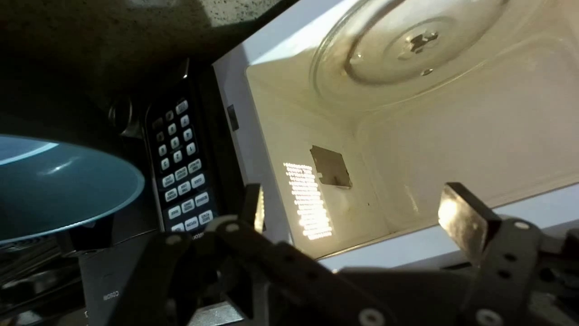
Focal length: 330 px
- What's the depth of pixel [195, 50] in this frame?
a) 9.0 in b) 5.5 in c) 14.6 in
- c
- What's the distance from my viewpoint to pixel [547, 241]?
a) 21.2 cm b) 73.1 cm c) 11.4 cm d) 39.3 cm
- c
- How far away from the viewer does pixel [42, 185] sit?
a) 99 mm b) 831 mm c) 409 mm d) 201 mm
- c
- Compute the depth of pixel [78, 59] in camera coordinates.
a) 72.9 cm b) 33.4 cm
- b
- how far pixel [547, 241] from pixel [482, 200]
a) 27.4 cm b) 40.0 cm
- b
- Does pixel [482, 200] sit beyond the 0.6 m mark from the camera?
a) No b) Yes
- a
